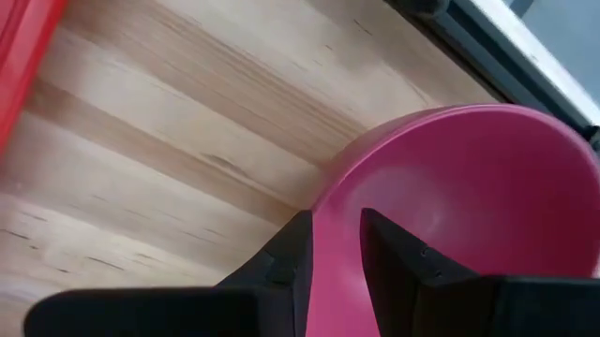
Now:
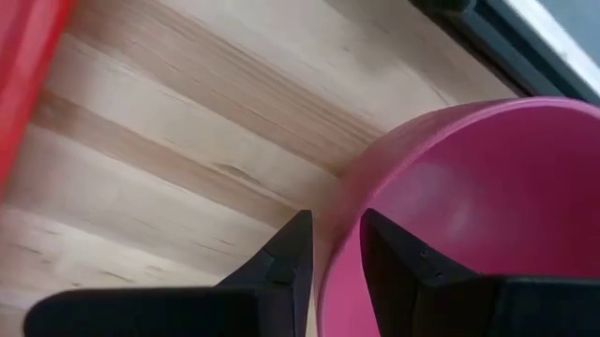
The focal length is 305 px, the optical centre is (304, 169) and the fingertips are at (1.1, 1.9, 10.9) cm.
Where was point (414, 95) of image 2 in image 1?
[395, 93]
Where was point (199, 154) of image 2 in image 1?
[189, 146]
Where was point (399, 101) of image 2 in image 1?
[381, 99]
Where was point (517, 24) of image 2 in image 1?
[488, 27]
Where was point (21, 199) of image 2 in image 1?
[8, 185]
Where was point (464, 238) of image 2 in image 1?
[442, 230]
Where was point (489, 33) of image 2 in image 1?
[462, 34]
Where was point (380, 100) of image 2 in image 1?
[362, 98]
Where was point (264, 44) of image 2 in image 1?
[255, 43]
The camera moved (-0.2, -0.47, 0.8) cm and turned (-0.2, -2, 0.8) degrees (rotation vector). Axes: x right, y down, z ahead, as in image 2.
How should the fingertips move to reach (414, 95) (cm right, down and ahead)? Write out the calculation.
In image 1: (395, 93)
Lens distortion: small
Corrected for the turn = (395, 93) rotated by (0.2, 2, -0.8) degrees = (406, 90)
Shift in x = 406 - 414 = -8 px, too small to triangulate
Estimated depth ≈ 17.4 cm
Right of the camera = (x - centre x) * depth / focal length = (414 - 304) * 17.4 / 305 = 6.3 cm
Down from the camera = (y - centre y) * depth / focal length = (95 - 169) * 17.4 / 305 = -4.2 cm
From the fingertips = (right, down, depth) - fingertips = (6.3, -4.2, 17.4) - (1.1, 1.9, 10.9) = (5.2, -6.1, 6.5) cm
Between the fingers? no
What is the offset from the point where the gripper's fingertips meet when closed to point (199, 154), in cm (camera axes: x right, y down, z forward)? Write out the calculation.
In image 1: (189, 146)
Lens distortion: small
Corrected for the turn = (189, 146) rotated by (0.2, 2, -0.8) degrees = (201, 147)
Shift in y = 147 - 154 = -7 px, too small to triangulate
Estimated depth ≈ 15.9 cm
Right of the camera = (x - centre x) * depth / focal length = (199 - 304) * 15.9 / 305 = -5.5 cm
Down from the camera = (y - centre y) * depth / focal length = (154 - 169) * 15.9 / 305 = -0.8 cm
From the fingertips = (right, down, depth) - fingertips = (-5.5, -0.8, 15.9) - (1.1, 1.9, 10.9) = (-6.6, -2.7, 5.0) cm
Between the fingers? no
